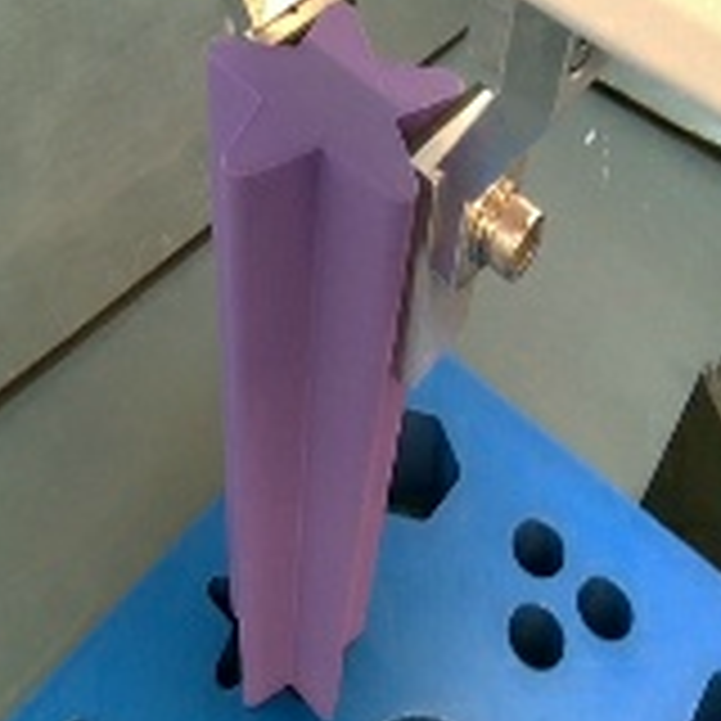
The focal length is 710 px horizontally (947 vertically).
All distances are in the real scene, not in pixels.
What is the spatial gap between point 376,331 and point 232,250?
1.15 inches

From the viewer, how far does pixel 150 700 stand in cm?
21.2

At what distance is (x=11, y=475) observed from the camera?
0.311 m

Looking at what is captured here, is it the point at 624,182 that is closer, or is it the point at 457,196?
the point at 457,196

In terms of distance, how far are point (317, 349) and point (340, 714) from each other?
0.107 meters

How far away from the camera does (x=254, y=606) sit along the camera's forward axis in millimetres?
188

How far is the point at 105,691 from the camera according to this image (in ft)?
0.696

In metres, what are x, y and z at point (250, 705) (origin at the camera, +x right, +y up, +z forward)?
(-0.033, -0.076, 0.202)

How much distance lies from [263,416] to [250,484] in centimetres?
1.7

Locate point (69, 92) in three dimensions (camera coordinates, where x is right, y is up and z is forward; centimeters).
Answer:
(-14.8, 10.3, 35.6)

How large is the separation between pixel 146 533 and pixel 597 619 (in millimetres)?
183

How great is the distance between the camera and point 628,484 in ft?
1.074

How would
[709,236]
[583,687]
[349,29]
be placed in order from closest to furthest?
[349,29], [583,687], [709,236]

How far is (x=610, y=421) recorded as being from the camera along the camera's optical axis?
1.140 ft

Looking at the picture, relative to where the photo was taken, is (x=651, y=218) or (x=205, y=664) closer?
(x=205, y=664)

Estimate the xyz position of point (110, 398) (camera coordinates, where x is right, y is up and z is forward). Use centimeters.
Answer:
(-12.3, -1.4, 33.8)

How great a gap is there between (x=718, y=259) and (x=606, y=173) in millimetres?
78

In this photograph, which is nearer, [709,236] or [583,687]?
[583,687]

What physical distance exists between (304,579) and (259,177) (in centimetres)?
9.7

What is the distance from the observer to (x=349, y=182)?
121mm

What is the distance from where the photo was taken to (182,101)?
399 millimetres

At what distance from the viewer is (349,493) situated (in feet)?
0.531

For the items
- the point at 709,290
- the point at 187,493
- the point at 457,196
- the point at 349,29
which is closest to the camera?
the point at 457,196
